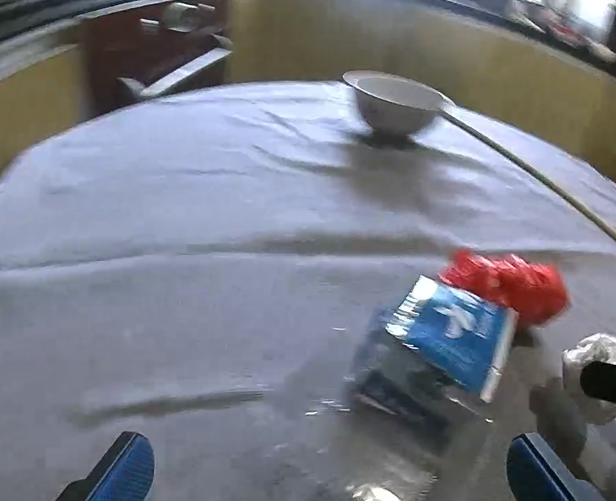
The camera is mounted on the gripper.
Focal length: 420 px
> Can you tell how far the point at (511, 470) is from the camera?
About 94mm
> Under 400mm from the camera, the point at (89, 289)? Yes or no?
Yes
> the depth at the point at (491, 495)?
About 158mm
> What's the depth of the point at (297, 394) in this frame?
About 194mm
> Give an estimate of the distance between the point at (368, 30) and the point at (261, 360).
About 1278mm
